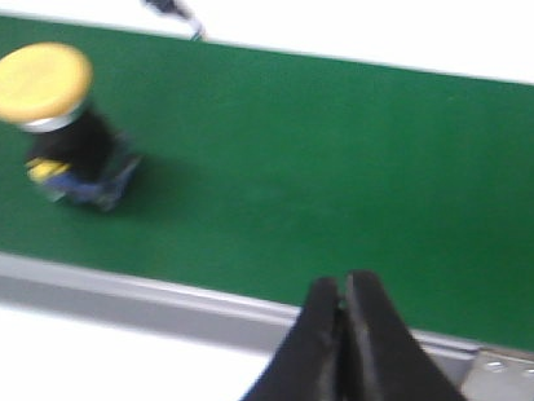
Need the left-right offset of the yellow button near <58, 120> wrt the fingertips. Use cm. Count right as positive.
-11.1
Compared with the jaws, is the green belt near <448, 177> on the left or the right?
right
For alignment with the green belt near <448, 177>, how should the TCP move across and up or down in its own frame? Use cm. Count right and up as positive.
(4.8, -4.9)
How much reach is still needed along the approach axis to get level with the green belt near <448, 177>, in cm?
18.4
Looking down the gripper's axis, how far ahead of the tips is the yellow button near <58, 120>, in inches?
5.3
